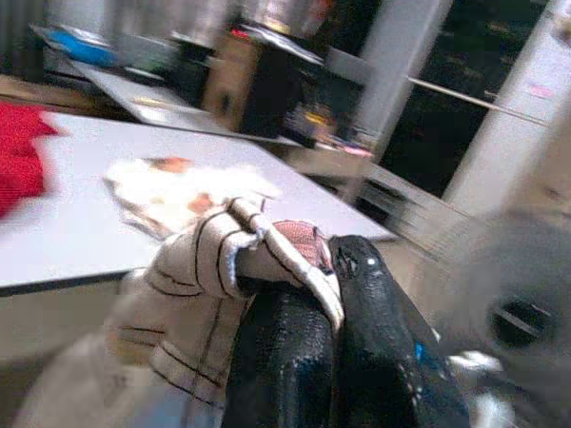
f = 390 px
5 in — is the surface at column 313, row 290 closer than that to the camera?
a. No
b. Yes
b

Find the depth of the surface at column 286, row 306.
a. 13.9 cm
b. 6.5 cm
b

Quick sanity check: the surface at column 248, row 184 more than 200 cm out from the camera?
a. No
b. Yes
a

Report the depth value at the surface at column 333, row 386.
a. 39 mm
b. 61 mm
b

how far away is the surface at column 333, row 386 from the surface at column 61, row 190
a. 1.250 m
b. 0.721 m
b

